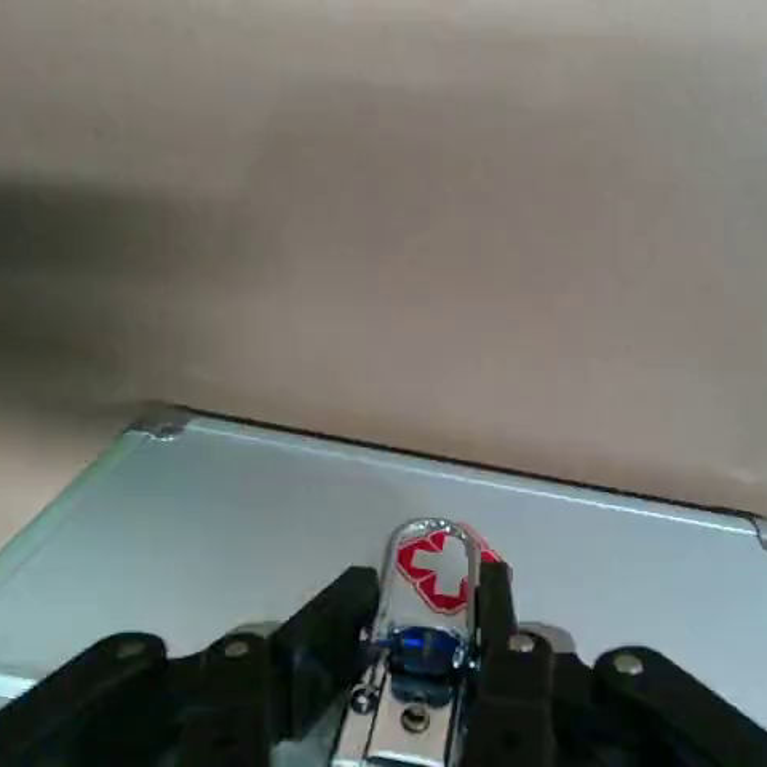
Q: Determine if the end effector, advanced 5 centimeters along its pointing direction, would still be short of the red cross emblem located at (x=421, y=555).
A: no
